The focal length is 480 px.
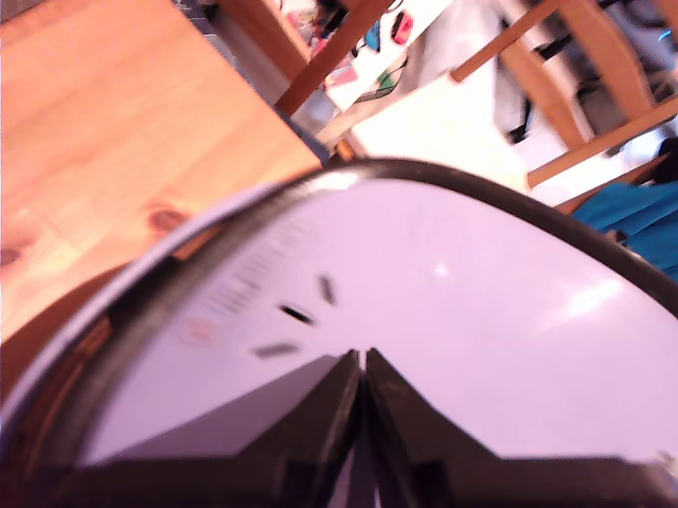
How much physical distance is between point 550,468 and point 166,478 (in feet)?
0.145

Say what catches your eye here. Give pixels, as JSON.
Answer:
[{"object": "wooden table", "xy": [117, 139]}]

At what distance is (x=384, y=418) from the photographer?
9.6 cm

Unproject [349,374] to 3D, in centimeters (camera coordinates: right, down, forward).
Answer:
(0.1, 2.9, 11.3)

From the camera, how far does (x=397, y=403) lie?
0.320ft

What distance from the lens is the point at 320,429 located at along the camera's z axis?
88mm

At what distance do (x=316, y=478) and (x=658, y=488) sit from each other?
0.150 ft

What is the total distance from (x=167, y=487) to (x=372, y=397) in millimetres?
61

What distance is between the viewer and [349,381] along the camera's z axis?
10.9 centimetres

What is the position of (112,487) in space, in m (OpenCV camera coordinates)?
(-0.026, 0.027, 0.055)

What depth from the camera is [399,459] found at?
0.083 meters

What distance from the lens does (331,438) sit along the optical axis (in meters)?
0.086

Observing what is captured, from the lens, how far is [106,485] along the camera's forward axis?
55 millimetres

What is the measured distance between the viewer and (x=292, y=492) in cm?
6.2
